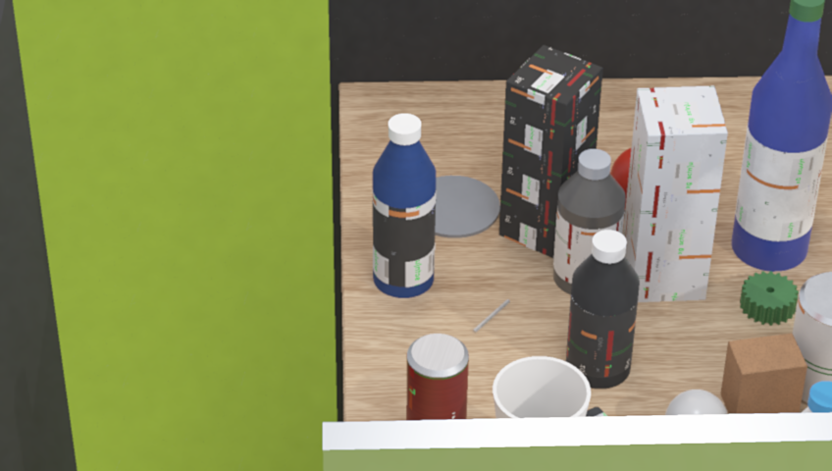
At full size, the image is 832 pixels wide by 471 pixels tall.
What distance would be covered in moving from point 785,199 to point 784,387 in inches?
8.32

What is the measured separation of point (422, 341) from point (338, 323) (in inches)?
29.11

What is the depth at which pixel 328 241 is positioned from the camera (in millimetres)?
3339

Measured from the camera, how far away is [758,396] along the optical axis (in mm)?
1952

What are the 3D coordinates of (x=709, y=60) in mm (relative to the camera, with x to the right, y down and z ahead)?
(319, -190, 2355)

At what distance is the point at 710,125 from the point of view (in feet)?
6.474

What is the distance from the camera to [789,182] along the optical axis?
81.04 inches

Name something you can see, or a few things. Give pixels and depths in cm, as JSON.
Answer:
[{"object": "box", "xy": [763, 376], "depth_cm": 193.5}]

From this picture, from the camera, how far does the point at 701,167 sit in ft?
6.530

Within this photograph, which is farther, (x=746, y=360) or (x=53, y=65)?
(x=53, y=65)

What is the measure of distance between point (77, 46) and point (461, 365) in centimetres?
201.5

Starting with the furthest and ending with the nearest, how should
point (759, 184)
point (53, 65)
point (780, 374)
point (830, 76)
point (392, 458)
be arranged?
point (53, 65)
point (830, 76)
point (759, 184)
point (780, 374)
point (392, 458)

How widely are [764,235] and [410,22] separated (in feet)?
1.506

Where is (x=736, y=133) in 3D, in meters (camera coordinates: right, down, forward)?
(0.339, -0.108, 2.297)

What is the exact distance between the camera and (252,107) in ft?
11.777

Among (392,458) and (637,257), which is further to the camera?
(637,257)

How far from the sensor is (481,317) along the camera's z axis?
2081mm

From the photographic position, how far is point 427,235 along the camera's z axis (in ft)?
6.759
